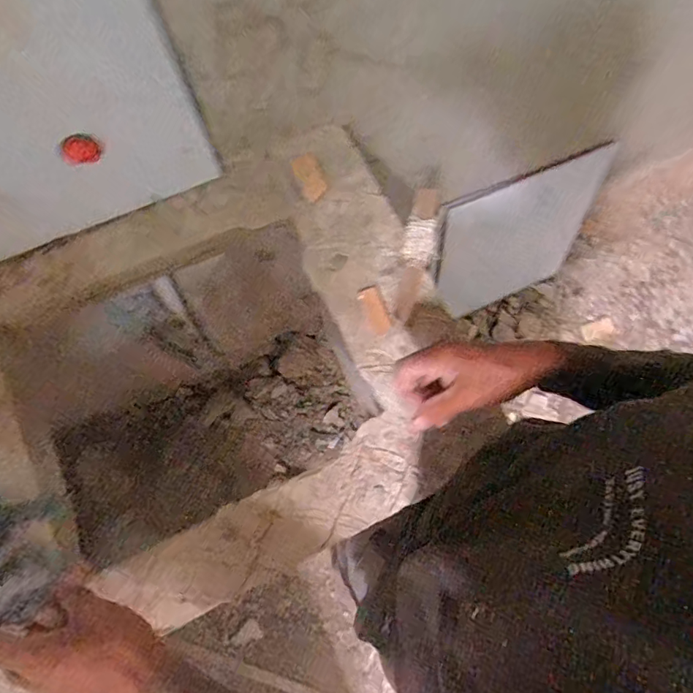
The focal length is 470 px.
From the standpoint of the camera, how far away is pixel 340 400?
1591 mm

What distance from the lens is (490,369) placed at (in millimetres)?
429

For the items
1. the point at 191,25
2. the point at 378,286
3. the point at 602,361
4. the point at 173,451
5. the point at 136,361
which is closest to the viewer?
the point at 602,361

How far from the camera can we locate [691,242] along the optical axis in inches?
70.87

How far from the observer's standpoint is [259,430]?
60.39 inches

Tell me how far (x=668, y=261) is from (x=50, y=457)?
80.53 inches

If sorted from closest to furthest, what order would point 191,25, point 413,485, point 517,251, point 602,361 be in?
point 602,361
point 191,25
point 413,485
point 517,251

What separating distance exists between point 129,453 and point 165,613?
3.214ft

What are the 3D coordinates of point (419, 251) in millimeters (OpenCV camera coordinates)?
(97, -125, 610)

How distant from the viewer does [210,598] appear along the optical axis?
520 millimetres

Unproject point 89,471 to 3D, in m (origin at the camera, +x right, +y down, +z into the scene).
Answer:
(-0.718, 0.349, 1.326)

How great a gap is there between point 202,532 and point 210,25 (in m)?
0.542

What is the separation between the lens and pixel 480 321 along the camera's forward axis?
1605mm

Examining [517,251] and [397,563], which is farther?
[517,251]

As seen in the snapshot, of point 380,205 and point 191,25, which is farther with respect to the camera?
point 380,205

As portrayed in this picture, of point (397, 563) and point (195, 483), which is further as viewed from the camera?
point (195, 483)

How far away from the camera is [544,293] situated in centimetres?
164.9

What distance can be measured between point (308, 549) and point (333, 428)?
40.43 inches

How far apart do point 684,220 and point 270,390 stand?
1741 mm

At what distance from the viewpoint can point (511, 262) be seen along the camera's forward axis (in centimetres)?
174.5

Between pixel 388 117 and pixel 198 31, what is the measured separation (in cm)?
33.1

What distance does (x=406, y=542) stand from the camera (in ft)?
1.716

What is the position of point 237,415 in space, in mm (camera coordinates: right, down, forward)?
(-354, 225, 1528)
